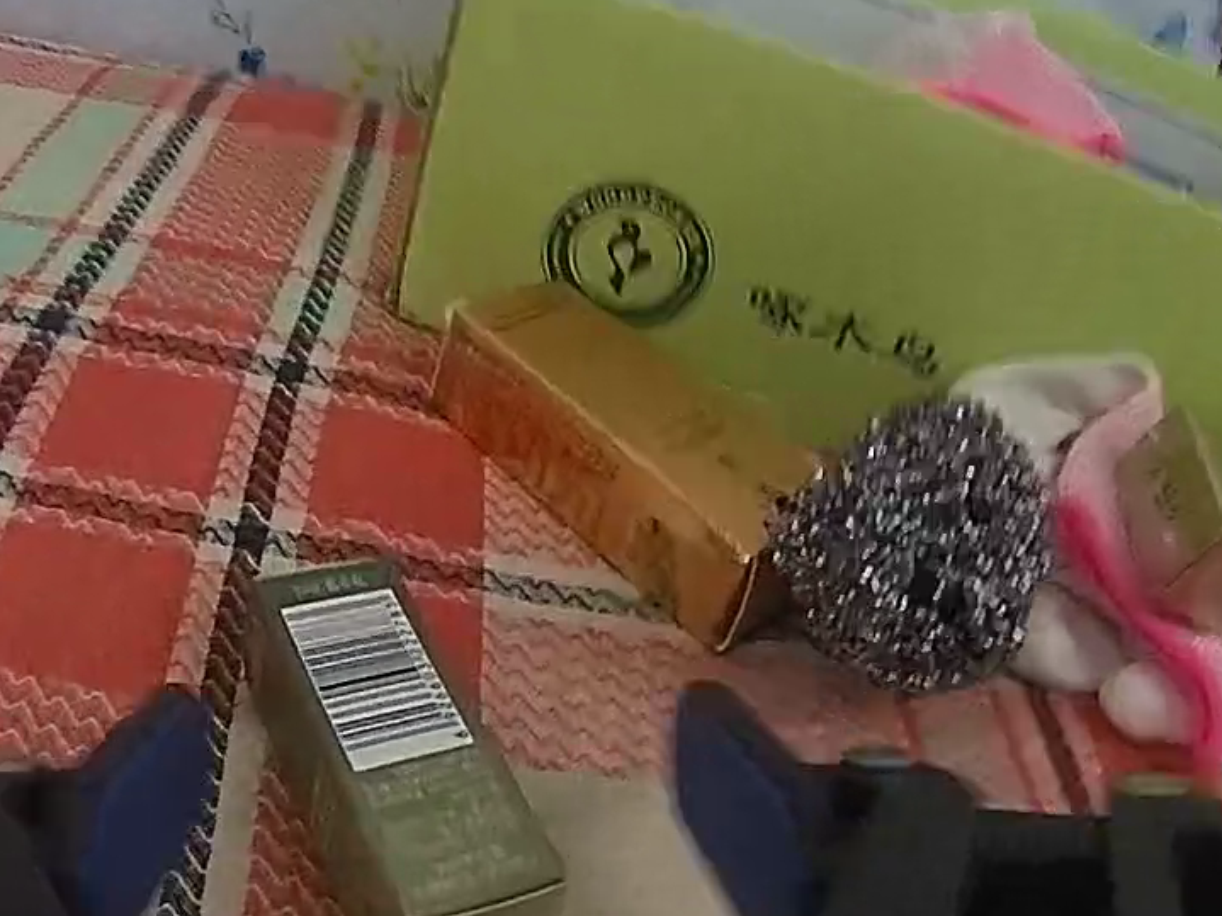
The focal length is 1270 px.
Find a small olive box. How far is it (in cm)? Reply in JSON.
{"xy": [400, 779], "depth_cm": 15.7}
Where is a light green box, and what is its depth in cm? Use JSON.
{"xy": [884, 267], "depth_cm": 25.5}
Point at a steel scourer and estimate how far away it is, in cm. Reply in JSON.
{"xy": [920, 541], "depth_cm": 18.3}
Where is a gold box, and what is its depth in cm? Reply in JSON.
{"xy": [629, 464], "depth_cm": 22.4}
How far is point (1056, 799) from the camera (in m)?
0.20
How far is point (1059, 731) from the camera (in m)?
0.22
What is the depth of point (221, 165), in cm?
33.2
